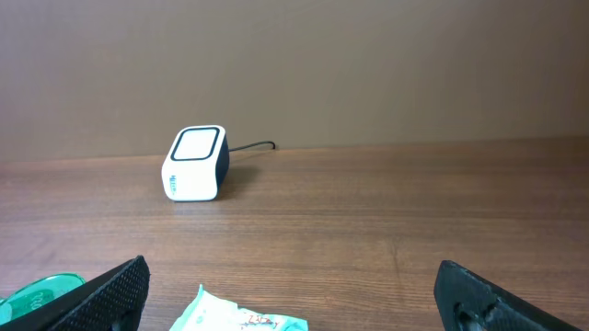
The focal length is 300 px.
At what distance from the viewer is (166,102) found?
625 mm

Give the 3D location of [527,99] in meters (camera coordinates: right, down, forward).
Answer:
(0.443, -0.121, 0.554)

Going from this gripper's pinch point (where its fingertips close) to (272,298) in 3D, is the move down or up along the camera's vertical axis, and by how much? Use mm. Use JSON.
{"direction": "down", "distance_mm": 102}

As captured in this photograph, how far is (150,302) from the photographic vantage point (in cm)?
31.2

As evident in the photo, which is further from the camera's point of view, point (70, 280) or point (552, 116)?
point (552, 116)

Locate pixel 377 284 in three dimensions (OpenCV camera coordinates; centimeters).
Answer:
(8.9, 12.4, 30.6)

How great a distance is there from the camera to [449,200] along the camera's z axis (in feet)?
1.393

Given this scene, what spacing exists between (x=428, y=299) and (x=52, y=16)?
77.0 centimetres

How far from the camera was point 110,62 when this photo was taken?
597 mm

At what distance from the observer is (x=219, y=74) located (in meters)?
0.587

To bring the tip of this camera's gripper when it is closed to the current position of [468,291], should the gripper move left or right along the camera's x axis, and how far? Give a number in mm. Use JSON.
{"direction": "right", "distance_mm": 46}

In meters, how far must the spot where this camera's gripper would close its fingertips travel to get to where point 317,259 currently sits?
0.264

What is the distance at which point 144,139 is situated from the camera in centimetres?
67.0

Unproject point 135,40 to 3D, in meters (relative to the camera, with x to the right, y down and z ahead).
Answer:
(-0.301, -0.239, 0.572)

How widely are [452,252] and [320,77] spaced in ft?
1.238

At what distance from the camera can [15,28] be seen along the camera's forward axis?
1.907 feet

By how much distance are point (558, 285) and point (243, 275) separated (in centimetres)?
31.6

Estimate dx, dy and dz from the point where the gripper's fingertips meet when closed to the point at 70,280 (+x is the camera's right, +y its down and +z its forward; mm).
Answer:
(-174, 57, 138)

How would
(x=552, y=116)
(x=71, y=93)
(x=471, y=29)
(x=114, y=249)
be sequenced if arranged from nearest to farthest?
1. (x=114, y=249)
2. (x=471, y=29)
3. (x=552, y=116)
4. (x=71, y=93)

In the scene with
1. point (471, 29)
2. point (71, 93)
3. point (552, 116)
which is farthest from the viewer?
point (71, 93)

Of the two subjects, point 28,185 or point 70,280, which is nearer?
point 70,280

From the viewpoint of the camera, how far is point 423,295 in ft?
0.952

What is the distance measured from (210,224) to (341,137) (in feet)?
1.079

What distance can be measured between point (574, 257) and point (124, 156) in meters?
0.797

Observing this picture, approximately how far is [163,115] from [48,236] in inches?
12.01

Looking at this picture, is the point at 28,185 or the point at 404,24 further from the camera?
the point at 28,185

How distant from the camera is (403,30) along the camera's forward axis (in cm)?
52.1
